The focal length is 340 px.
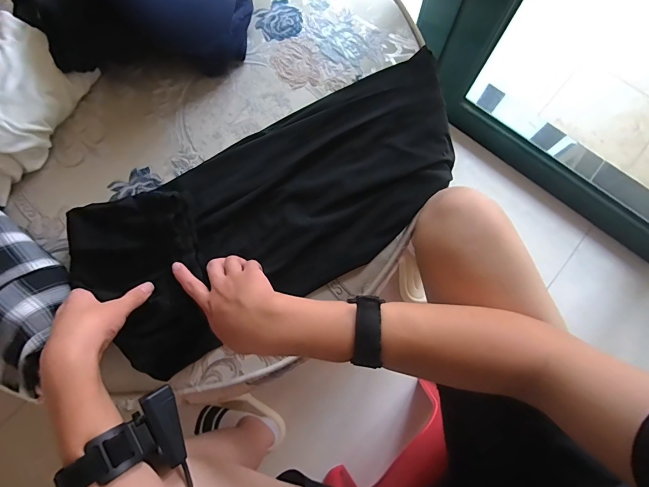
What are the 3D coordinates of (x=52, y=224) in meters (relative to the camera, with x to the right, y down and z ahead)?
(-0.379, -0.027, 0.479)

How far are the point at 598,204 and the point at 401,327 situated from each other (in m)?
0.883

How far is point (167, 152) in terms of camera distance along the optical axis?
1.650 feet

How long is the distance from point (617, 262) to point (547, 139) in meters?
0.412

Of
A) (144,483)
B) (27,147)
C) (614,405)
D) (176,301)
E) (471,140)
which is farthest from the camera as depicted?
(471,140)

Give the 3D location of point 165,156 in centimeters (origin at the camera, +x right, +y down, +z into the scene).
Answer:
(-23.2, -12.7, 50.1)

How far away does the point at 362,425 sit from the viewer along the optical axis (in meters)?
0.795

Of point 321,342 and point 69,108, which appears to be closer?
point 321,342

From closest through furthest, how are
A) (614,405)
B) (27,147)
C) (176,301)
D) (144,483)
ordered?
(614,405) → (144,483) → (176,301) → (27,147)

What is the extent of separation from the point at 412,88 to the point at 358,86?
8.4 centimetres

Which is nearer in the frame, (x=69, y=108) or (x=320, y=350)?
(x=320, y=350)

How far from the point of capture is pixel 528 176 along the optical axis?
3.056ft

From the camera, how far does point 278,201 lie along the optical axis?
1.519 feet

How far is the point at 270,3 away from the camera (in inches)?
21.61

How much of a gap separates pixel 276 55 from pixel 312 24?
0.261 ft

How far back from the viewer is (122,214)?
16.24 inches

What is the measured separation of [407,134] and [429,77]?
0.387ft

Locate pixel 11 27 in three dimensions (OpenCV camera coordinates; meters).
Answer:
(-0.452, -0.312, 0.498)

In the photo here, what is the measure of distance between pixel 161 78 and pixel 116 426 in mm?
473

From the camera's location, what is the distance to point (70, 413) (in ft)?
0.905

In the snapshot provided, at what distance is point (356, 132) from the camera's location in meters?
0.491

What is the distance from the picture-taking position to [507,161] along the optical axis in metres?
0.943

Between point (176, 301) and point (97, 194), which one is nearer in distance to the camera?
point (176, 301)
